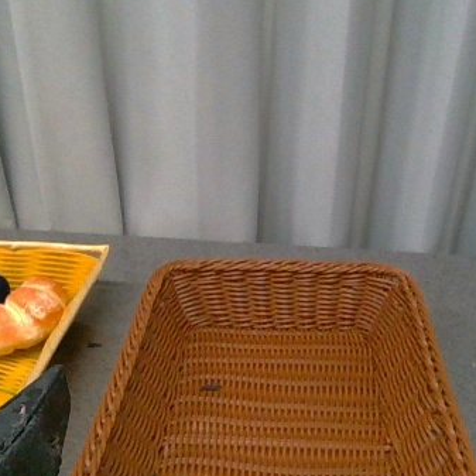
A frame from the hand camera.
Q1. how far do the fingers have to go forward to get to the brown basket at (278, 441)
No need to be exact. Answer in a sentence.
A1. The gripper's remaining advance to be level with the brown basket at (278, 441) is 0.22 meters.

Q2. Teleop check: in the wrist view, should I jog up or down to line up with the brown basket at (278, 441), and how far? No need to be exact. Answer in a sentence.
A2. In the tool frame, the up-or-down offset from the tool line to the brown basket at (278, 441) is 0.26 meters down.

